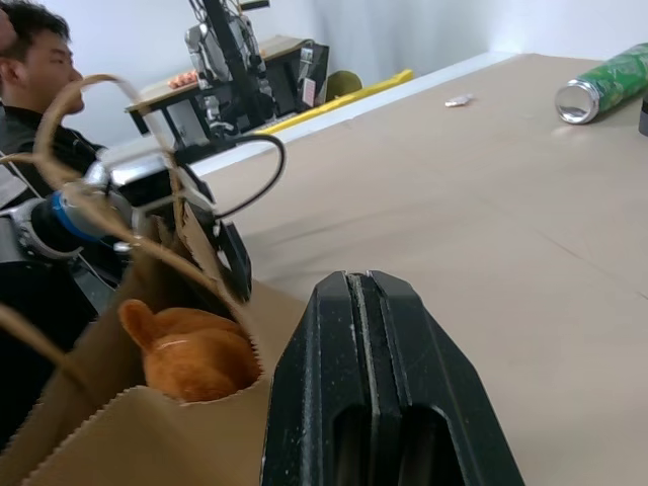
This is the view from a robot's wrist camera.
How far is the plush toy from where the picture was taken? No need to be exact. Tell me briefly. Close to 22 cm.
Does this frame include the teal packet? No
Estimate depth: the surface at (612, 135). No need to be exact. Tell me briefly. About 42 cm from the camera.
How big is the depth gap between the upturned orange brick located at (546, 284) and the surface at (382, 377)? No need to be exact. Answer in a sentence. I don't see the upturned orange brick anywhere in the frame.
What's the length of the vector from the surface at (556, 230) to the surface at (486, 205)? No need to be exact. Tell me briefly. ~7 cm
